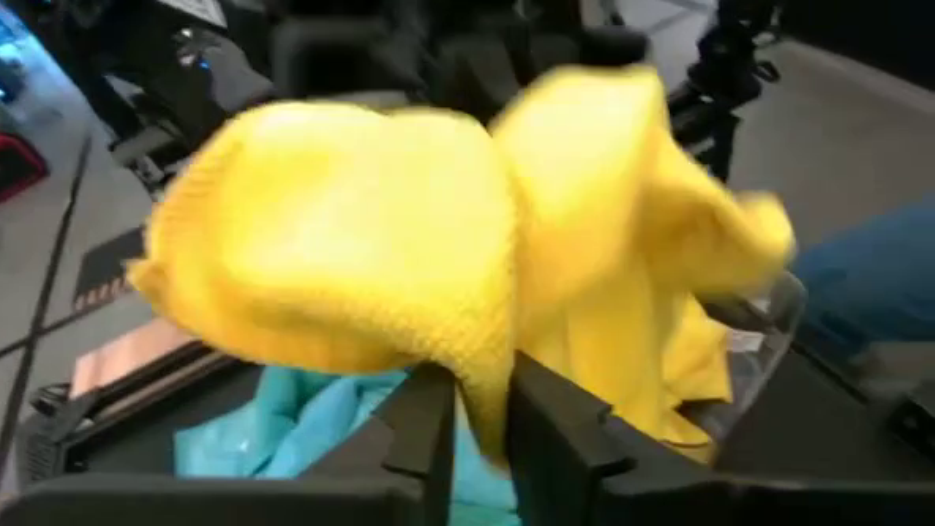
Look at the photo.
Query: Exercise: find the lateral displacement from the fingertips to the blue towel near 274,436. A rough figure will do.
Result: 14cm to the left
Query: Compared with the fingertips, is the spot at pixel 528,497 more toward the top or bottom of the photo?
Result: bottom
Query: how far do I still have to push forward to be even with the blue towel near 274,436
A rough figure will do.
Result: around 25cm
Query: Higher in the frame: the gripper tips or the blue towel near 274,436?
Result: the gripper tips
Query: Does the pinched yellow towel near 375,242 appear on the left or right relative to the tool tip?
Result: left
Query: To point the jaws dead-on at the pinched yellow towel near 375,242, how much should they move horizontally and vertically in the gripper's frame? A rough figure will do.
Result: 2cm to the left; 3cm up
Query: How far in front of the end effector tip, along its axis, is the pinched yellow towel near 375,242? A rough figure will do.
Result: around 1cm
